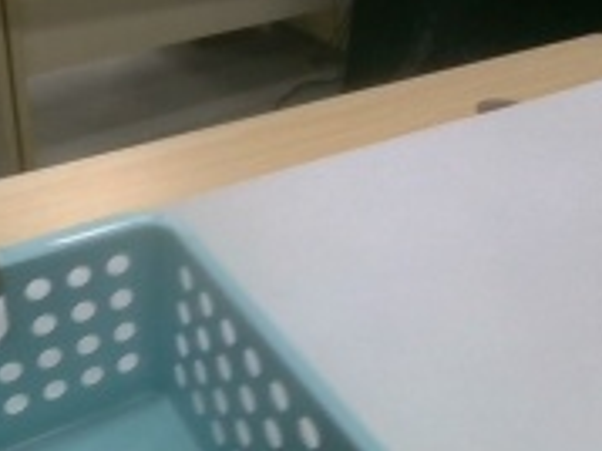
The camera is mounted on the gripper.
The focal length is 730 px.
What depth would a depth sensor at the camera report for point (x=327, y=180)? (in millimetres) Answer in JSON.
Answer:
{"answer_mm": 452}
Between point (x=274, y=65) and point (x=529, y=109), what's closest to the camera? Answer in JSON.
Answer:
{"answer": "point (x=529, y=109)"}
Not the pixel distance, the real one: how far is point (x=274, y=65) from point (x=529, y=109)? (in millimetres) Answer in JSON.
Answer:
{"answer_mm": 1695}
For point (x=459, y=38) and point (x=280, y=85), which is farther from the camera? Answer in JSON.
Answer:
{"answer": "point (x=280, y=85)"}
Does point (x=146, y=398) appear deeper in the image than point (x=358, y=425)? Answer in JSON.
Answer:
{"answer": true}
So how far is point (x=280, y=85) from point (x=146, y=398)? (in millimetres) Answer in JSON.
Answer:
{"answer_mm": 1844}
